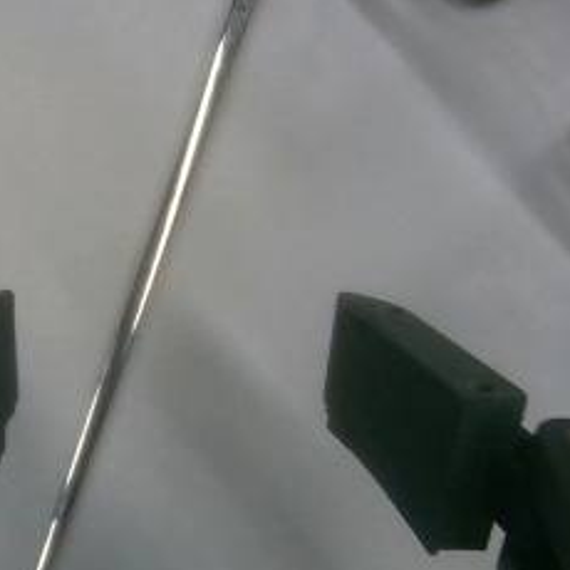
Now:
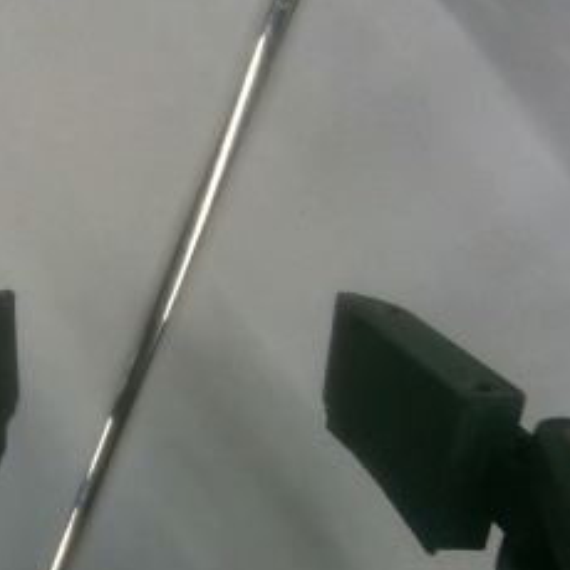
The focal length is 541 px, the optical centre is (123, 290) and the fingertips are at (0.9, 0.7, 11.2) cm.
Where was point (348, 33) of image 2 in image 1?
[293, 60]
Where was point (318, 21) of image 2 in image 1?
[266, 48]
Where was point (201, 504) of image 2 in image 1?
[177, 507]
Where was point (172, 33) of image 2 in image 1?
[129, 68]
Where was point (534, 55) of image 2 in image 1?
[464, 75]
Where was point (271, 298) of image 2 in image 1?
[240, 299]
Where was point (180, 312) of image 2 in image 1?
[150, 318]
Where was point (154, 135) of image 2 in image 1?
[118, 158]
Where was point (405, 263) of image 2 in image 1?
[368, 263]
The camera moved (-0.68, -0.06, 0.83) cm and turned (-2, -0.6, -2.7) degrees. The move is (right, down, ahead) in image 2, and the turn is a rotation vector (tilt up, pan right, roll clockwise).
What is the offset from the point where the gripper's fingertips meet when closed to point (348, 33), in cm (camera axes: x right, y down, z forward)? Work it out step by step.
Same point in image 1: (293, 60)
Lens distortion: small
Without the rotation = (293, 60) rotated by (2, 0.6, 2.7) degrees = (313, 45)
Shift in x = 313 - 348 = -35 px
Pixels from centre = 313 - 123 = 190 px
Depth = (focal length × move right - pixels from centre × move ahead) / shift = (541 × (-0.68) - 190 × 0.83) / (-35) = (-367.88 - 157.7) / (-35) = -525.58 / (-35) = 15.0 cm
Right of the camera = (x - centre x) × depth / focal length = (348 - 123) × 15.0 / 541 = 6.2 cm
Down from the camera = (y - centre y) × depth / focal length = (33 - 290) × 15.0 / 541 = -7.1 cm
Offset = (right, down, depth) - fingertips = (6.2, -7.1, 15.0) - (0.9, 0.7, 11.2) = (5.3, -7.8, 3.8) cm
Between the fingers? no
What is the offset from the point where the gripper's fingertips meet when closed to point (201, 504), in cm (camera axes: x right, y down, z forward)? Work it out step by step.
Same point in image 1: (177, 507)
Lens distortion: small
Without the rotation = (177, 507) rotated by (2, 0.6, 2.7) degrees = (172, 488)
Shift in x = 172 - 201 = -29 px
Pixels from centre = 172 - 123 = 49 px
Depth = (focal length × move right - pixels from centre × move ahead) / shift = (541 × (-0.68) - 49 × 0.83) / (-29) = (-367.88 - 40.67) / (-29) = -408.55 / (-29) = 14.1 cm
Right of the camera = (x - centre x) × depth / focal length = (201 - 123) × 14.1 / 541 = 2.0 cm
Down from the camera = (y - centre y) × depth / focal length = (504 - 290) × 14.1 / 541 = 5.6 cm
Offset = (right, down, depth) - fingertips = (2.0, 5.6, 14.1) - (0.9, 0.7, 11.2) = (1.1, 4.9, 2.9) cm
Between the fingers? no
